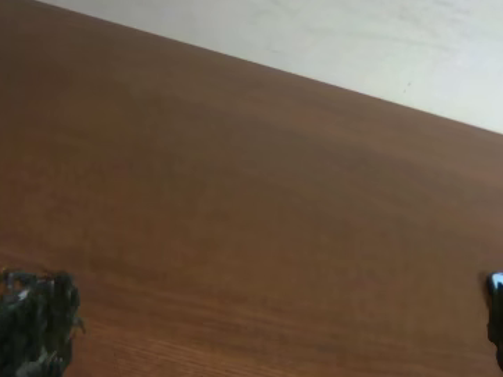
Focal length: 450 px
1. teleop check: sideways distance from claw to the wooden side board near [278, 219]? Use meters. Tell me briefly.
0.012 m to the left or so.
2. Is the gripper going to be short of the wooden side board near [278, 219] even after moving 0.16 m in the direction it points? Reply YES or NO.
YES
